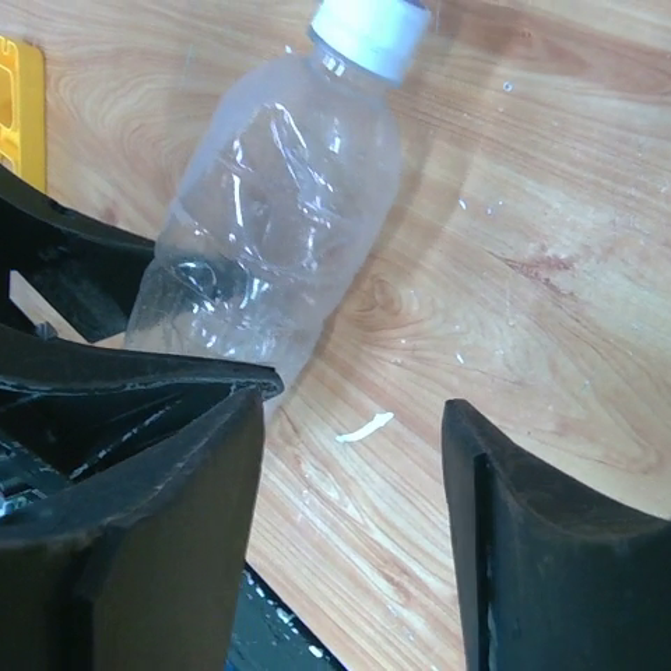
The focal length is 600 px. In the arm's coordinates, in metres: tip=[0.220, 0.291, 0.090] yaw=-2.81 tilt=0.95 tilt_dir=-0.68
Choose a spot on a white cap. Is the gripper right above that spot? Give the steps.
White cap: pixel (369, 28)
Spot straight below the gripper: (490, 362)
Gap right in the image ≈ -0.014 m
Gap up in the image ≈ 0.101 m
Image right, in the arm's axes = (cos(yaw), sin(yaw)) = (cos(-2.81), sin(-2.81)) = (-0.946, -0.326)
Image up, in the arm's axes = (-sin(yaw), cos(yaw)) = (0.326, -0.946)
Move = gap right · image right + gap up · image up = -0.014 · (-0.946, -0.326) + 0.101 · (0.326, -0.946) = (0.046, -0.091) m
Target = tip + move = (0.220, 0.291) + (0.046, -0.091) = (0.266, 0.200) m
Length of the move = √(0.046² + (-0.091)²) = 0.102 m
Lined up (within 0.02 m)? 0.102 ≥ 0.02, so no
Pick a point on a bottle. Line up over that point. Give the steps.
Bottle: pixel (291, 178)
Spot straight below the gripper: (490, 362)
Gap right in the image ≈ -0.050 m
Gap up in the image ≈ 0.063 m
Image right, in the arm's axes = (cos(yaw), sin(yaw)) = (cos(-2.81), sin(-2.81)) = (-0.946, -0.326)
Image up, in the arm's axes = (-sin(yaw), cos(yaw)) = (0.326, -0.946)
Move = gap right · image right + gap up · image up = -0.050 · (-0.946, -0.326) + 0.063 · (0.326, -0.946) = (0.068, -0.043) m
Target = tip + move = (0.220, 0.291) + (0.068, -0.043) = (0.288, 0.248) m
Length of the move = √(0.068² + (-0.043)²) = 0.080 m
Lined up to begin with (within 0.02 m)? 0.080 ≥ 0.02, so no
